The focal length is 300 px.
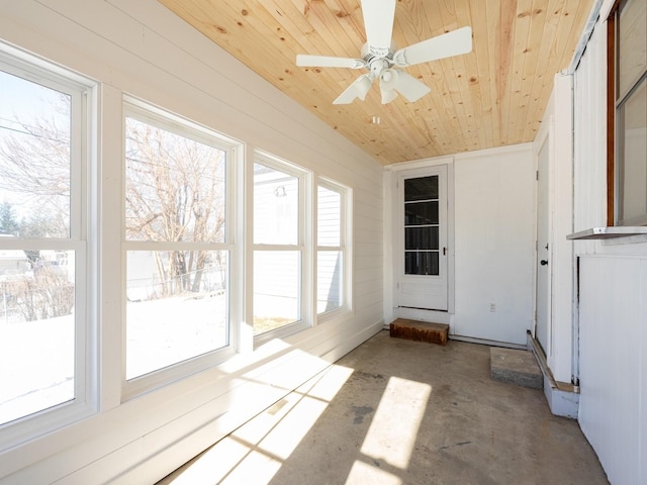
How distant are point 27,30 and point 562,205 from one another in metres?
3.37

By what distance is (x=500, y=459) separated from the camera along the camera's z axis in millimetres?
1866

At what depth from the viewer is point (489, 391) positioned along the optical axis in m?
2.75

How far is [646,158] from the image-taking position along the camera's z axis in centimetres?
137

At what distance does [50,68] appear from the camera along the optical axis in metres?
1.30

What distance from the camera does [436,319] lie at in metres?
4.50

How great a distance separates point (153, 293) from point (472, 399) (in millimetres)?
2674

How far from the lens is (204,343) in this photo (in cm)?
204

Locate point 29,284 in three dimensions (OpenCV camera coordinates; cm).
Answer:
(-129, 18, 131)

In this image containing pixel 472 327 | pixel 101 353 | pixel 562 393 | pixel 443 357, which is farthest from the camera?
pixel 472 327

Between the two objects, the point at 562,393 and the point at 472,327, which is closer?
the point at 562,393

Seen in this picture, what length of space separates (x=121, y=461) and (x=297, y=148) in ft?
8.26

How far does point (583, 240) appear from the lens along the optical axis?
215 cm

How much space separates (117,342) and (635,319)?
2.52m

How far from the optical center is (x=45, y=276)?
1343 mm

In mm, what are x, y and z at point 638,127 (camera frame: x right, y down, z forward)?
(1552, -565, 1467)

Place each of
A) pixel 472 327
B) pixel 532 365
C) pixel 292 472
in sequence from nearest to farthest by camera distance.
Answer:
pixel 292 472 → pixel 532 365 → pixel 472 327

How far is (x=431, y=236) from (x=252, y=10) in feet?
12.4

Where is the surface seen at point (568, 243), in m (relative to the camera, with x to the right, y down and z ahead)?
(1.92, 0.00, 2.33)

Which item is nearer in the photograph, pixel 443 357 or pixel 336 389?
pixel 336 389

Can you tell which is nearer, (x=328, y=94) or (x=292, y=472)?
(x=292, y=472)

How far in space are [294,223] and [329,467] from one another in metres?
2.00

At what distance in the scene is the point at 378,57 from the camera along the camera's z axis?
1698 millimetres
